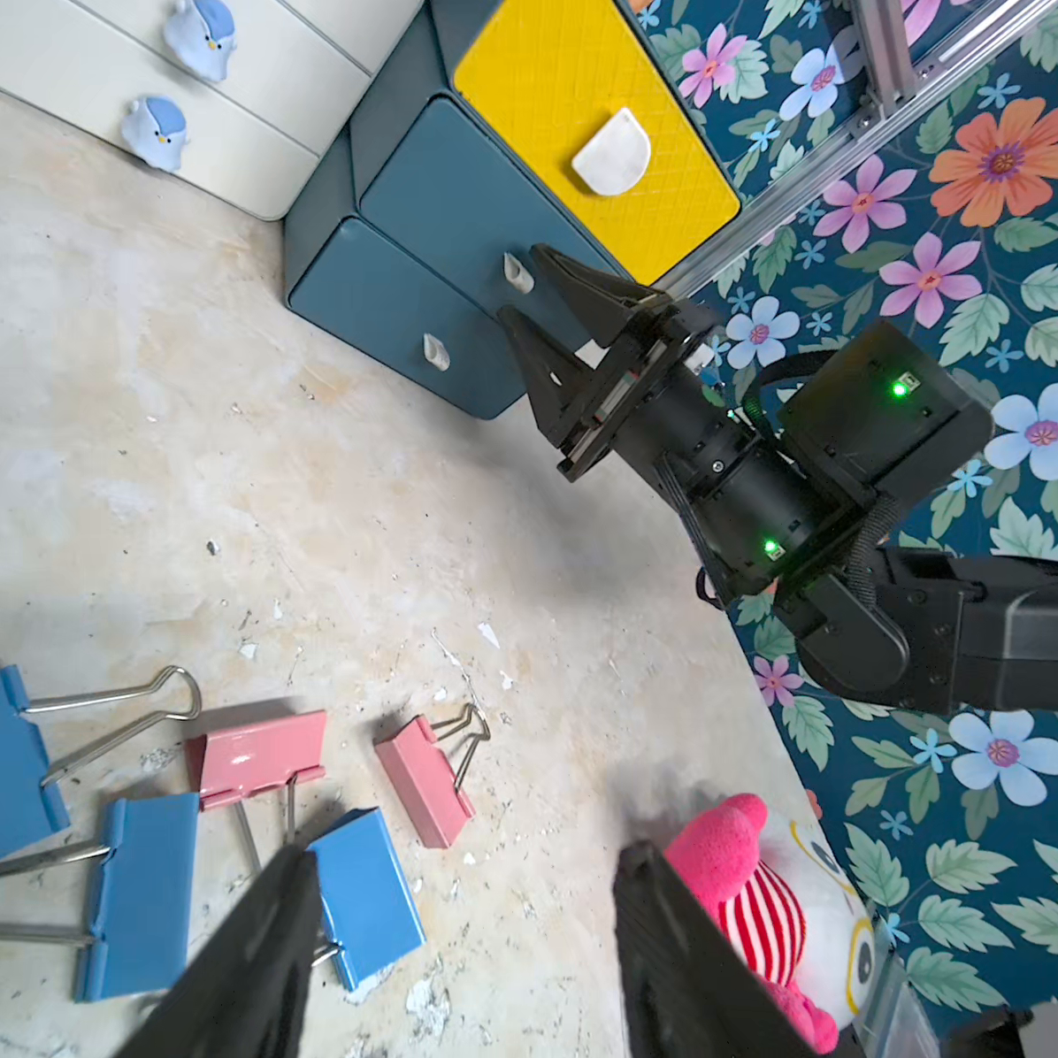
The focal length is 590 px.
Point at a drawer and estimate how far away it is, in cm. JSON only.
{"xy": [41, 49], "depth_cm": 27.5}
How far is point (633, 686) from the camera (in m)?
0.479
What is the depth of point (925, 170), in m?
0.657
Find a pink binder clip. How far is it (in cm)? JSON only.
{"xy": [418, 768], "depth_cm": 27.1}
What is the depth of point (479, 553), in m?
0.406
